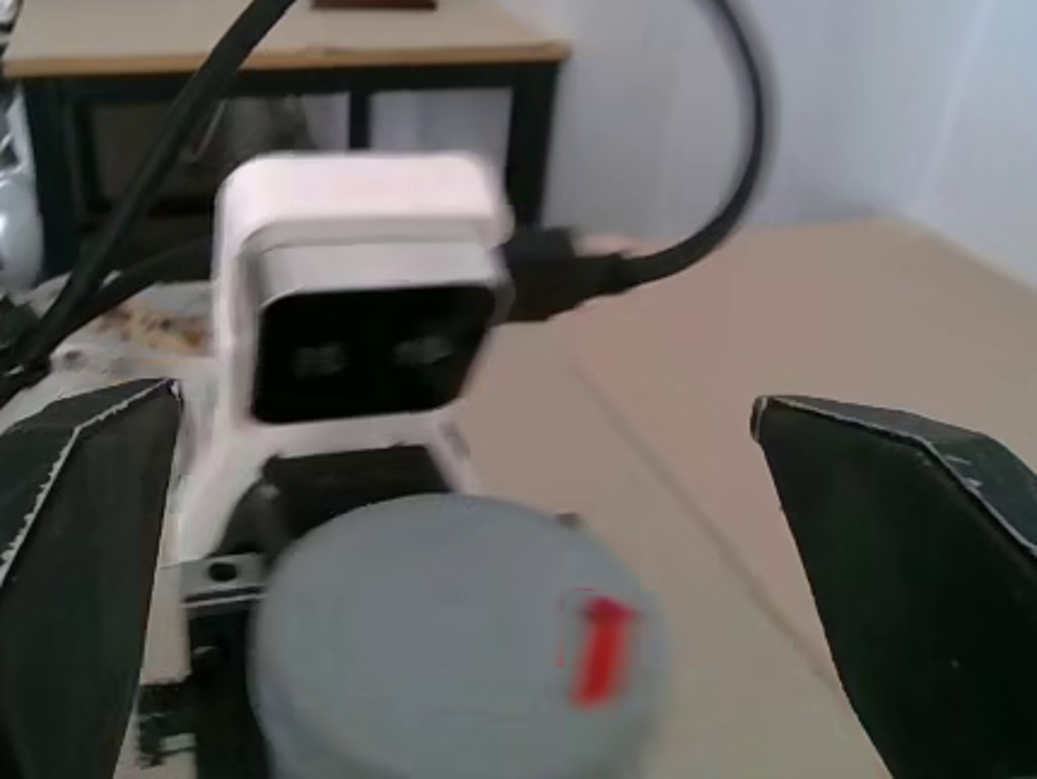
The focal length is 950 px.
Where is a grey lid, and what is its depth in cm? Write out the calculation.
Pixel: (423, 628)
Edges: (261, 609), (657, 698)
Span in the image = √((657 − 261)² + (698 − 609)²) = 406 px
Physical span ≈ 4.8 cm
Distance = focal length × physical span ÷ span in the image = 950 × 4.8 ÷ 406 = 11.2 cm
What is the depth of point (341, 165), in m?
0.17
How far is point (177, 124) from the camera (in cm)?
16.7
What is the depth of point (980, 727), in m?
0.07
